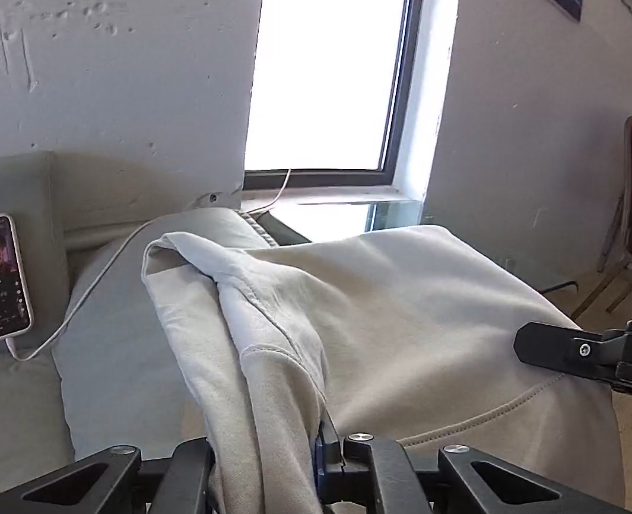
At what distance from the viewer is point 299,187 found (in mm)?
1011

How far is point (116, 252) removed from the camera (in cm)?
56.2

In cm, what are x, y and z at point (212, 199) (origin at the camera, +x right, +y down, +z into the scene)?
(-18.8, -10.8, 79.0)

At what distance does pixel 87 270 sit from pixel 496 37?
1.098m

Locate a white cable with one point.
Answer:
[94, 283]

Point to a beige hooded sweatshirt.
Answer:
(409,313)

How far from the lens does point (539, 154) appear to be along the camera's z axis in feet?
4.280

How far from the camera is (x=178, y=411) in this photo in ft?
1.092

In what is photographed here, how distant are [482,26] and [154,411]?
1.117m

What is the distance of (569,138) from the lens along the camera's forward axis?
4.549ft

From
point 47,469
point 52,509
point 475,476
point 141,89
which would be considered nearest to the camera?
point 52,509

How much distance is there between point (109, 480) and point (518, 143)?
54.45 inches

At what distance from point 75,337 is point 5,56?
445mm

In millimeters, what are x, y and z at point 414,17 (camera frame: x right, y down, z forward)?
(249, -609, 979)

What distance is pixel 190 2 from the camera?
62.5cm

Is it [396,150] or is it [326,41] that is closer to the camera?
[326,41]

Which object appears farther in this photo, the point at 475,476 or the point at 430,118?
the point at 430,118

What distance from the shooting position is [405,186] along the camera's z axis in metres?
1.137

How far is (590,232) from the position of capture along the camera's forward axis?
5.862ft
